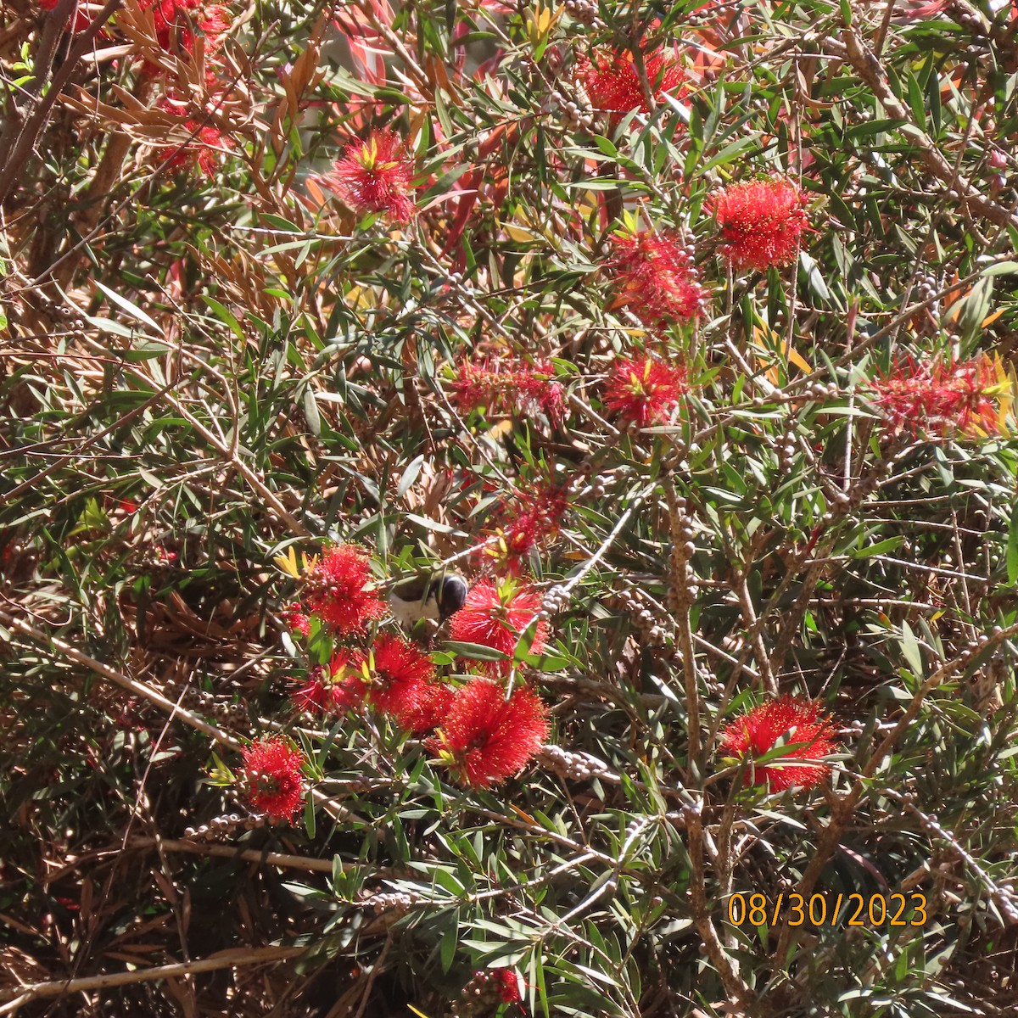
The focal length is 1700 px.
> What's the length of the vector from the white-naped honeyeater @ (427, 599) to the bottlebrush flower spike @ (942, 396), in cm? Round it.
Roughly 40 centimeters in a straight line.
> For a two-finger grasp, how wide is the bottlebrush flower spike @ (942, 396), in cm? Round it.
I'd say 5 centimeters.
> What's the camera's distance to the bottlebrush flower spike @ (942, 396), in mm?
It's 1058 millimeters away.
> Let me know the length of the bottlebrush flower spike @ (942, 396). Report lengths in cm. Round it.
8 centimeters end to end.
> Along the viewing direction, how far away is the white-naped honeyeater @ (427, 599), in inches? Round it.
49 inches from the camera.
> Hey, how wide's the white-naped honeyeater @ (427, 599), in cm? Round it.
Maybe 4 centimeters.
